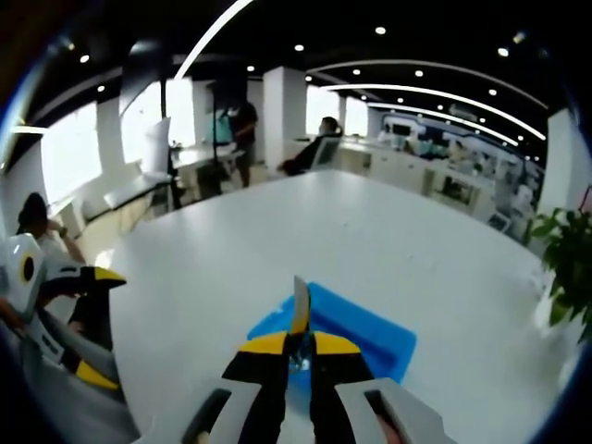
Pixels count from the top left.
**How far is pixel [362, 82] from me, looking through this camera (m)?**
That's 3.59 m.

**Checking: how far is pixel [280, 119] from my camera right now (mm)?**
The depth is 3241 mm.

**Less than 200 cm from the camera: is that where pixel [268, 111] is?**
Nope

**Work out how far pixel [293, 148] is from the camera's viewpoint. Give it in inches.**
135 in, roughly.

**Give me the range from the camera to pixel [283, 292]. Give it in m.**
Close to 0.32 m.

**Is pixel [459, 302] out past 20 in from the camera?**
Nope

